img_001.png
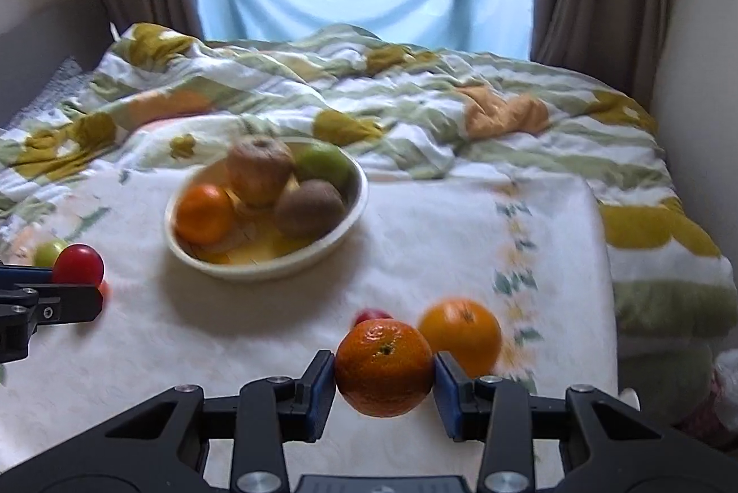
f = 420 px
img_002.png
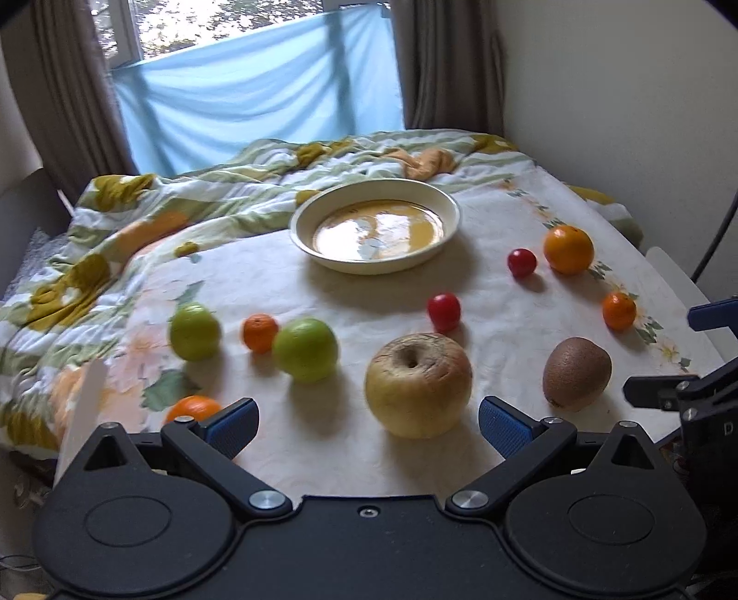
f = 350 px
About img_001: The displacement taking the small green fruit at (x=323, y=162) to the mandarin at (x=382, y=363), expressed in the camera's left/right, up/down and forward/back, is 2 in to the right, 5 in down and 10 in back.
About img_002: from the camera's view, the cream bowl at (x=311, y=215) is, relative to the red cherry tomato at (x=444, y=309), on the left.
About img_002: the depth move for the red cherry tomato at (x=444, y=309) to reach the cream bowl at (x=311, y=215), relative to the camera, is farther
